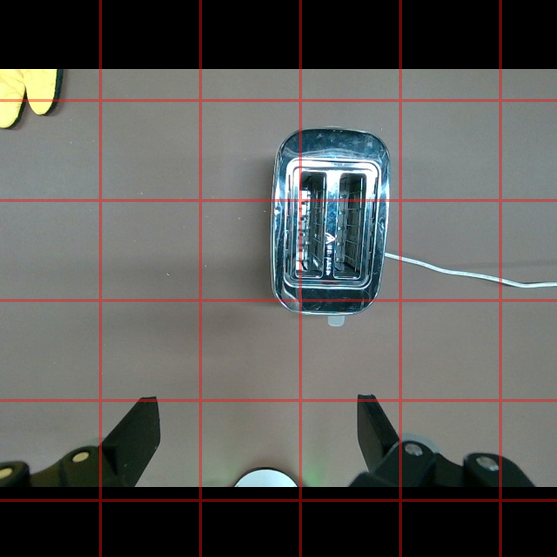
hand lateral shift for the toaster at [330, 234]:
right by 8 cm
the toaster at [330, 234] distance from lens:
45 cm
